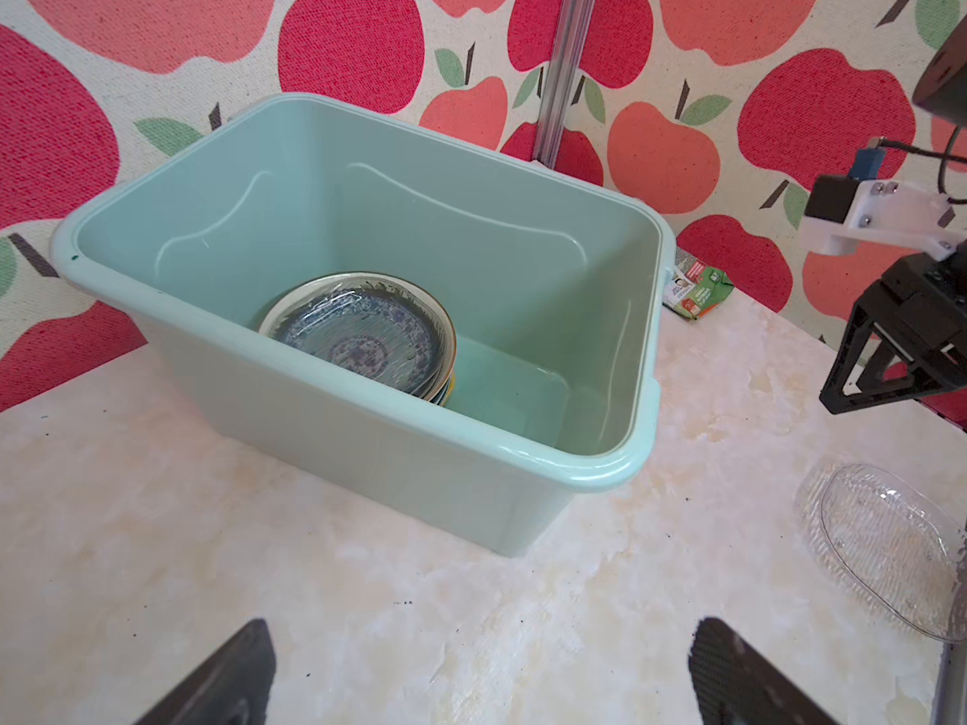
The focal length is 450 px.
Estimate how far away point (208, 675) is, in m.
0.08
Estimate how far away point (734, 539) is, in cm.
41.6
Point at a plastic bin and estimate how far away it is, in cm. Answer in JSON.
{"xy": [318, 187], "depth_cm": 43.4}
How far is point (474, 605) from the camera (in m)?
0.35
